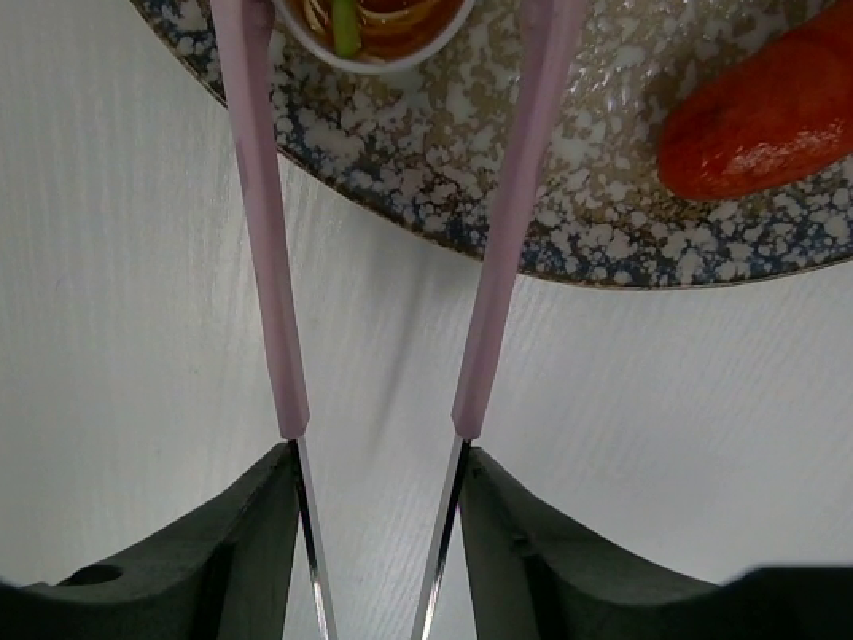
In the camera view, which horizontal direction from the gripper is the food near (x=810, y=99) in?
right
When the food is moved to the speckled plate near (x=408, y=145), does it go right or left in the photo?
left
